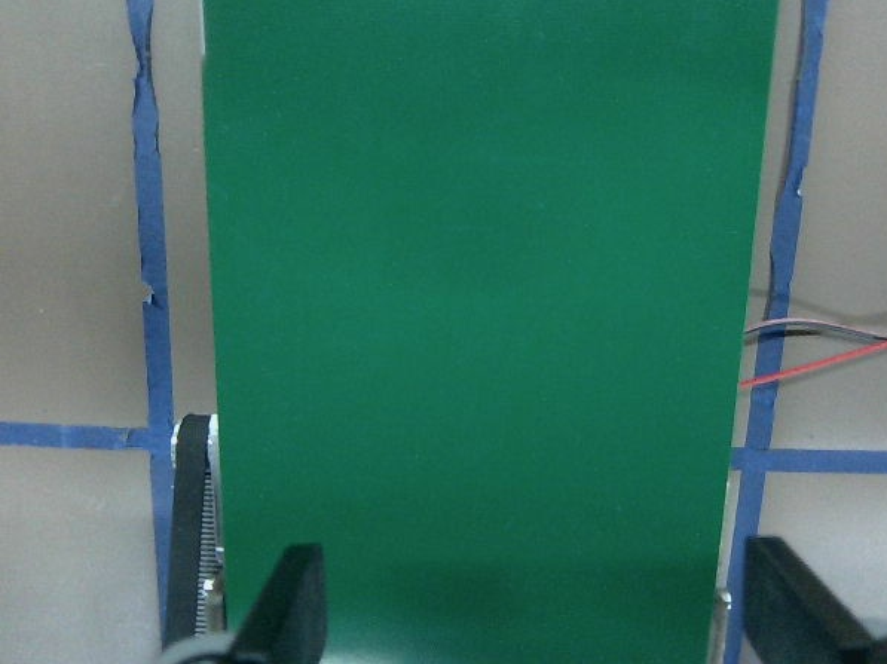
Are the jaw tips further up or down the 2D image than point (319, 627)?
up

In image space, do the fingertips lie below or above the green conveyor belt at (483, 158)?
below

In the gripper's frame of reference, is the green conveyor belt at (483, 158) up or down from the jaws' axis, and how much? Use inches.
3.7 inches up

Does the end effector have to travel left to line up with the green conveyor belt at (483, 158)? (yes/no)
yes

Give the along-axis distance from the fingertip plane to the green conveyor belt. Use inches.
1.4 inches

